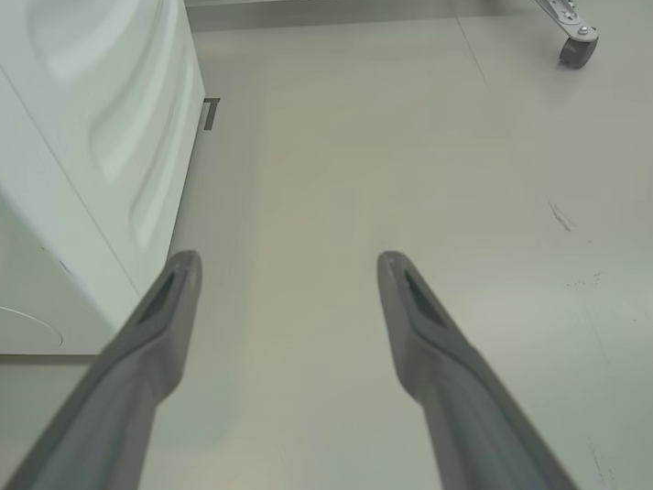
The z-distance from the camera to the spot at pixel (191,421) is 40.0cm.
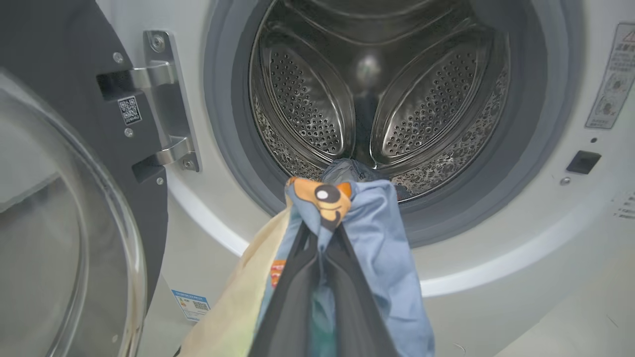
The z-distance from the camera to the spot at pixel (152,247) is 23.5cm.
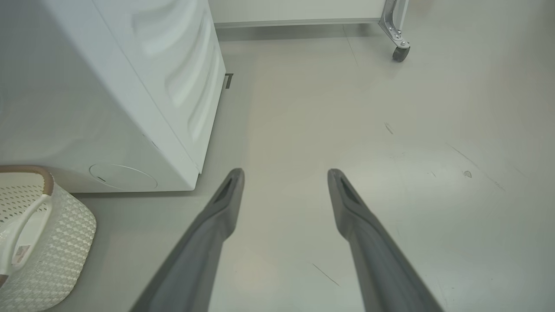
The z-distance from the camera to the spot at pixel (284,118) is 60.3cm.
